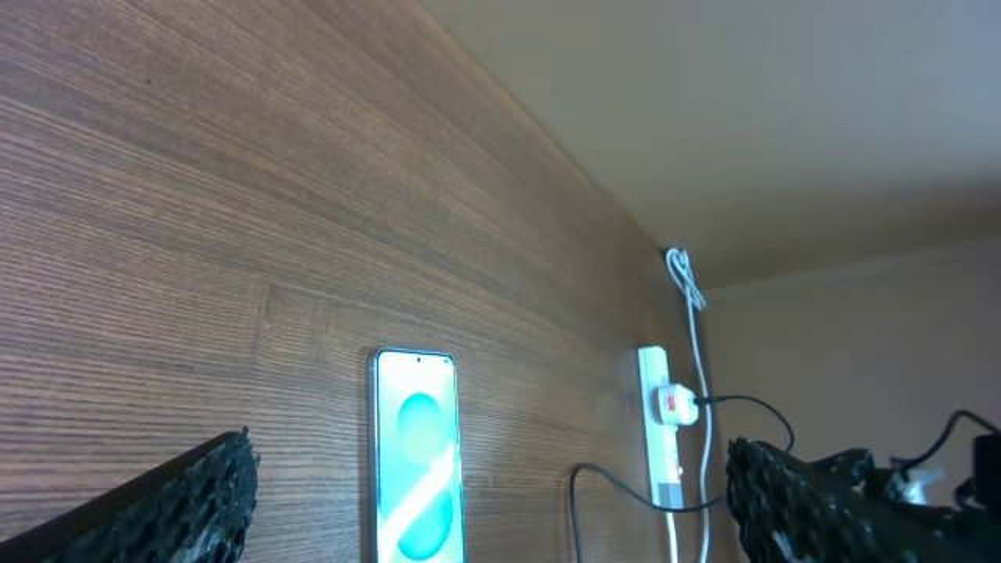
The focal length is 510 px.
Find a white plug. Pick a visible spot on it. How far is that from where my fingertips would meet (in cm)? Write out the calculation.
Where the fingertips would meet: at (496, 462), depth ≈ 9.5 cm
White plug: at (676, 399), depth ≈ 62.8 cm
Ahead = object depth − fingertip depth = 62.8 − 9.5 = 53.3 cm
Right of the fingertips ≈ 21.8 cm
Down from the fingertips ≈ 11.1 cm
Straight-line distance = √(ahead² + right² + down²) = √(53.3² + 21.8² + 11.1²) = 58.6 cm
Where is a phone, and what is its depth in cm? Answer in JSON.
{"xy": [415, 466], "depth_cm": 29.8}
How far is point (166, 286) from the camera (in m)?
0.214
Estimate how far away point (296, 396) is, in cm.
25.3
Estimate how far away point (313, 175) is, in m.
0.293
